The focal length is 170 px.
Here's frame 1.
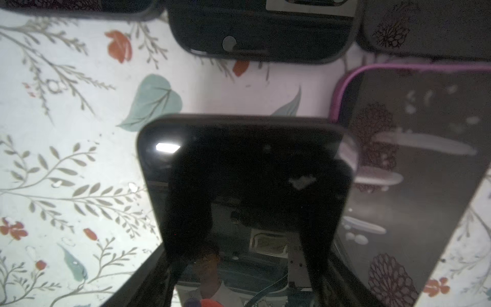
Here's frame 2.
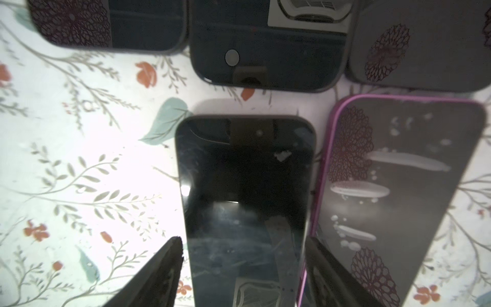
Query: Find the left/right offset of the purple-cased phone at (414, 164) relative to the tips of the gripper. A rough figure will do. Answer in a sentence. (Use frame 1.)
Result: To be in line with the purple-cased phone at (414, 164), the fingertips should slide 3 inches right.
